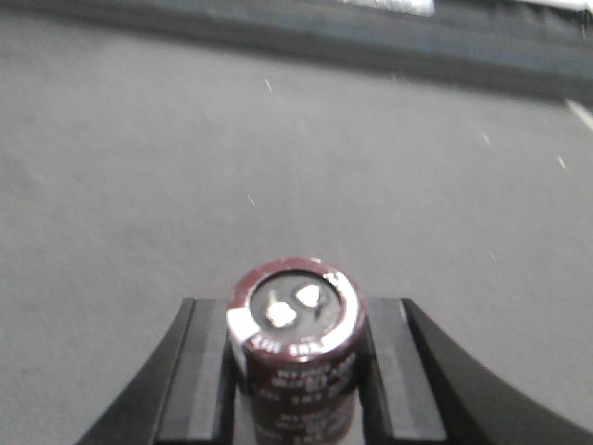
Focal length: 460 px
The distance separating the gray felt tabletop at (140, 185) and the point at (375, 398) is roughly 0.420m.
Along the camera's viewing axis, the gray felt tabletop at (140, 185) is 0.466m out.
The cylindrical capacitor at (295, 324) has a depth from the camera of 0.097m.
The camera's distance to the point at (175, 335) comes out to 0.097m.
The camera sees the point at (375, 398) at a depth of 0.087m.
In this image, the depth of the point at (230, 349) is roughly 0.094m.
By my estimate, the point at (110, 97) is 0.598m from the camera.
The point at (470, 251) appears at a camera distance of 0.466m.
